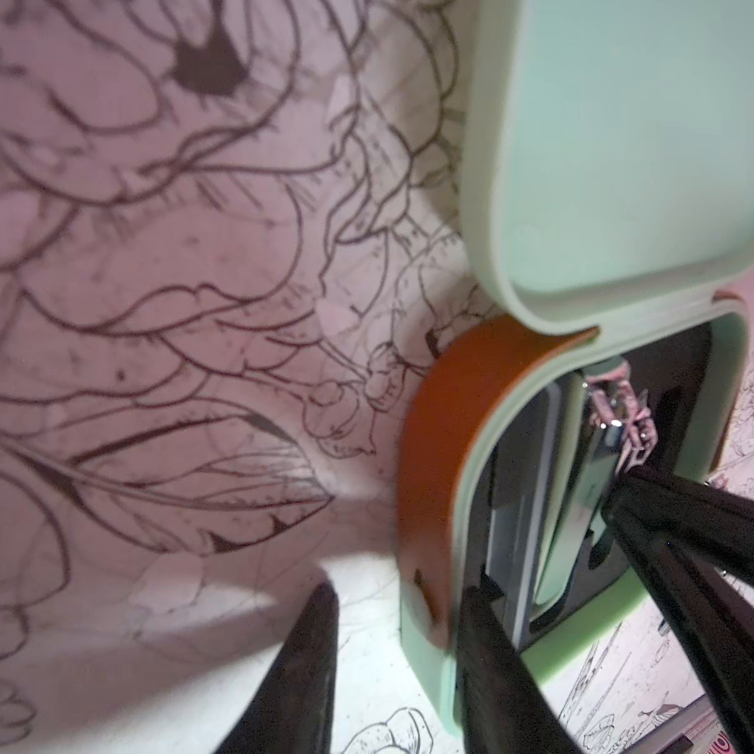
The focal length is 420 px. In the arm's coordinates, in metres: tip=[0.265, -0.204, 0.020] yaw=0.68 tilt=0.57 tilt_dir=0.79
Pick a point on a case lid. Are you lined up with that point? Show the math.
Case lid: at (660, 119)
Going straight down, the gripper lands at: (398, 609)
Error right in the picture ≈ 0.041 m
Error up in the picture ≈ 0.092 m
Picture right, in the arm's axes = (cos(yaw), sin(yaw)) = (cos(0.68), sin(0.68)) = (0.778, 0.629)
Picture up, in the arm's axes = (-sin(yaw), cos(yaw)) = (-0.629, 0.778)
Move = error right · picture right + error up · picture up = 0.041 · (0.778, 0.629) + 0.092 · (-0.629, 0.778) = (-0.026, 0.097) m
New position = tip + move = (0.265, -0.204) + (-0.026, 0.097) = (0.239, -0.107) m
Distance to move = √((-0.026)² + 0.097²) = 0.100 m
Lined up (within 0.02 m)? 0.100 ≥ 0.02, so no
